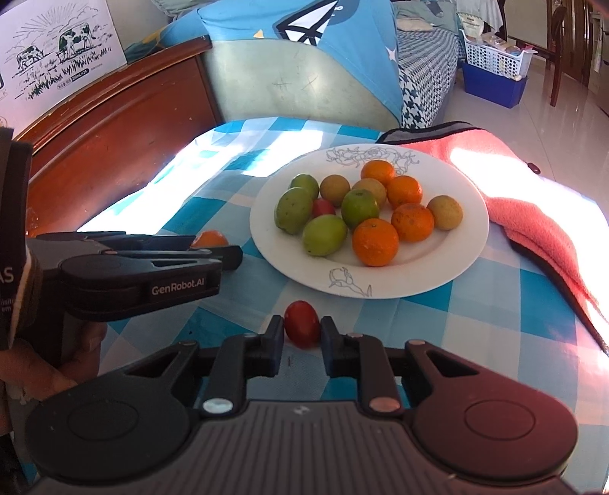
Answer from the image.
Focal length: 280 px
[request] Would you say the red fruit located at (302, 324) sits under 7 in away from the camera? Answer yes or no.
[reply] Yes
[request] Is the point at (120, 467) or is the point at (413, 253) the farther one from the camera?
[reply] The point at (413, 253)
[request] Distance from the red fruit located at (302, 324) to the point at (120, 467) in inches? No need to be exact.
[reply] 4 in
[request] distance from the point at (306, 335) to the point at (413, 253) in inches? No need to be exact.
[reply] 4 in
